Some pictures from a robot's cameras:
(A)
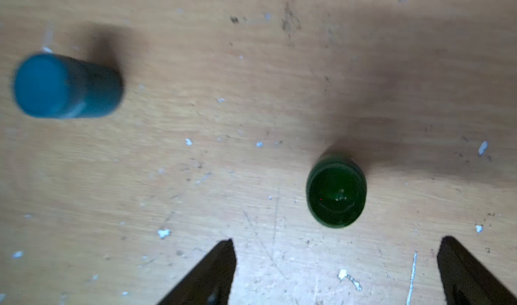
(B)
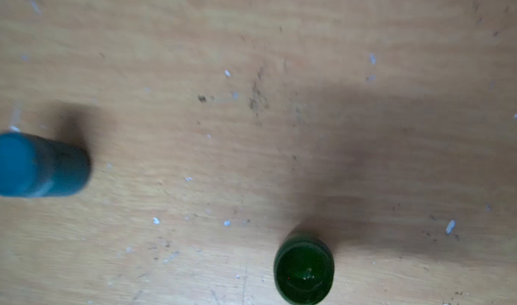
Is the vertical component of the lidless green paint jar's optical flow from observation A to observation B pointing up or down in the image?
down

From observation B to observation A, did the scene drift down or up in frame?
up

